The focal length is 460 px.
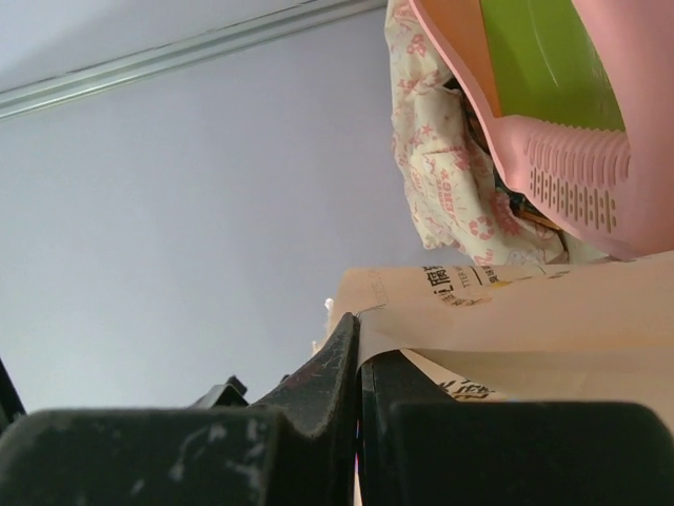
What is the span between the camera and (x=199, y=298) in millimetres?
818

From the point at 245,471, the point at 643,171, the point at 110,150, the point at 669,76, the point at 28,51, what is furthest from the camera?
the point at 110,150

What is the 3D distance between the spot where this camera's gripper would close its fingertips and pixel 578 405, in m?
0.117

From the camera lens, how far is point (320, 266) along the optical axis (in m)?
0.804

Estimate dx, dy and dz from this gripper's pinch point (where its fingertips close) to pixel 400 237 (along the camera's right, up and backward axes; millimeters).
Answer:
(103, 48, -641)

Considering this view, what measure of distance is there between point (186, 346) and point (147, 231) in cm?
21.2

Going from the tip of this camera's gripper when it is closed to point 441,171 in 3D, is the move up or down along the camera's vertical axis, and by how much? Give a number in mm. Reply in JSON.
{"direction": "up", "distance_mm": 114}

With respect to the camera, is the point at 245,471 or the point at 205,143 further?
the point at 205,143

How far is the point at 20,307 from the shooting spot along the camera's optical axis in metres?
0.828

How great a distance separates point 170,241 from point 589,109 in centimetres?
66.5

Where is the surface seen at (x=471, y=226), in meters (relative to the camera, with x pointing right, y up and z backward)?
(0.155, 0.031, -0.515)

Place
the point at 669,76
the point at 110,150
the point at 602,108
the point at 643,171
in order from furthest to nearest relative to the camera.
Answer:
the point at 110,150 → the point at 602,108 → the point at 643,171 → the point at 669,76

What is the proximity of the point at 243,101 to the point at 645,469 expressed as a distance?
794 mm

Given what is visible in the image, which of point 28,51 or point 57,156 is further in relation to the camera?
point 57,156

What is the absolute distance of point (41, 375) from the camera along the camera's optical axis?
2.786 feet

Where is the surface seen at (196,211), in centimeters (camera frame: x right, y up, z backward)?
(-23.5, 7.0, -79.2)

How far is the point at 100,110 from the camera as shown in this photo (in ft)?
2.504

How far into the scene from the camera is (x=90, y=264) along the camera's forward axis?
809 mm

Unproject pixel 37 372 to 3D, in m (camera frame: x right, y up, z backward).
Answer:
(-0.530, -0.213, -0.848)

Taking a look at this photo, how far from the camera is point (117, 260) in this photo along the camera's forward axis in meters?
0.807

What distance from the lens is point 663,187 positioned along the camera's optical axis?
0.181 meters

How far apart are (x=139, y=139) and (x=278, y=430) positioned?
2.713ft

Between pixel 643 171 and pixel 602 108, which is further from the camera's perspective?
pixel 602 108

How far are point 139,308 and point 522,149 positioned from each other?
0.699 metres

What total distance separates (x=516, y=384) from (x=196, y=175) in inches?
28.91

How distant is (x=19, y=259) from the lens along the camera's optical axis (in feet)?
2.664

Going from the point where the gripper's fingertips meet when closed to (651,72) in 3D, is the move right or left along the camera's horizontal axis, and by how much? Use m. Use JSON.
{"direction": "right", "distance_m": 0.106}
